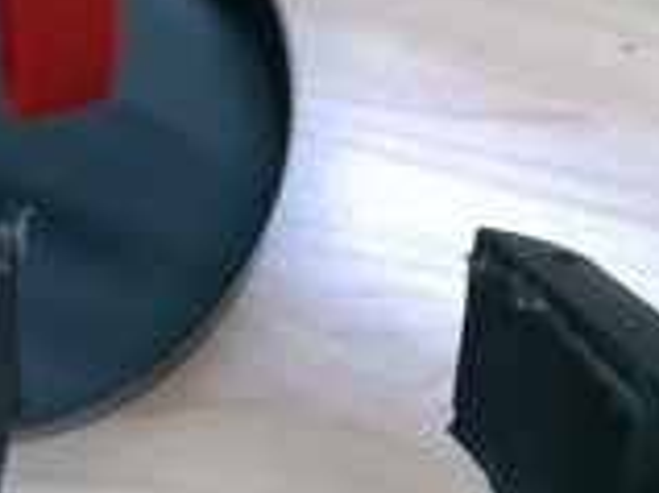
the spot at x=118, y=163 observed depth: 21.8cm
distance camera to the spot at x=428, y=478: 21.0cm
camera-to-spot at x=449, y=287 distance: 22.4cm
